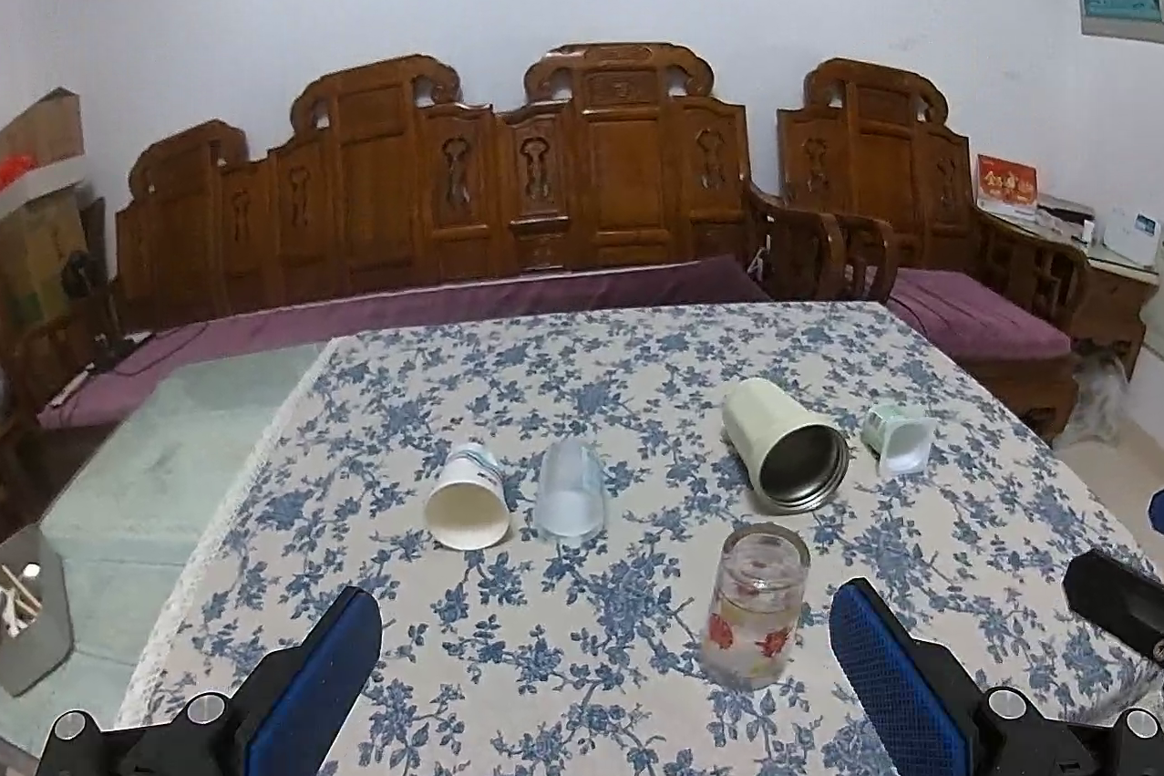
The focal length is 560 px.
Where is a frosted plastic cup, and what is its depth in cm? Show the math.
Position in the image: (570, 512)
Endpoints: (566, 541), (580, 441)
Size in the image = sqrt((580 - 566)**2 + (541 - 441)**2) = 101 px
True size ~ 8.9 cm
Depth = focal length * true size / size in the image = 560 * 8.9 / 101 = 49.3 cm
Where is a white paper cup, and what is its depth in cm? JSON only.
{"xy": [468, 516], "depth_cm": 45.4}
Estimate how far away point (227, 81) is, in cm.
119.6
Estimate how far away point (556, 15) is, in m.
1.24
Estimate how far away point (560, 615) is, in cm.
40.7
